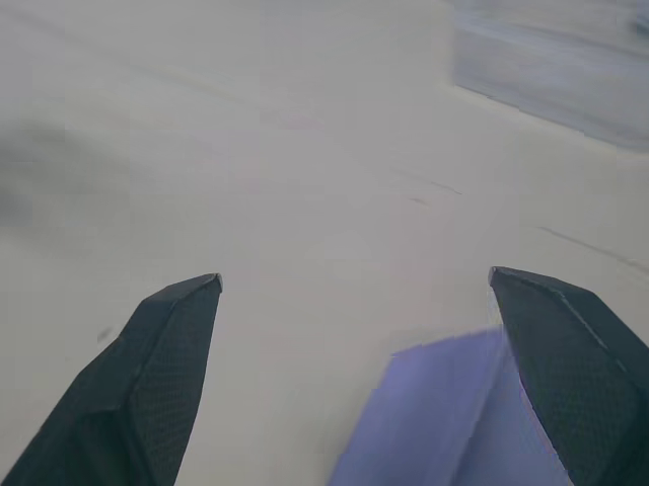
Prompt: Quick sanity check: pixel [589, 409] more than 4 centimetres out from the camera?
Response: Yes.

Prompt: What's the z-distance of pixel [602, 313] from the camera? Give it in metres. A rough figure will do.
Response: 0.07 metres.

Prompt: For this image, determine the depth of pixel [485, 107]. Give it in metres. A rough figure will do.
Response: 0.32 metres.

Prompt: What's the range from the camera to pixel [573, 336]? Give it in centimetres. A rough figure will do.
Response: 7 centimetres.

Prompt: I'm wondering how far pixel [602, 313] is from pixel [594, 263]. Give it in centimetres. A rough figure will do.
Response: 19 centimetres.

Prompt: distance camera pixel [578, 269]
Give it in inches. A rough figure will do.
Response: 9 inches.

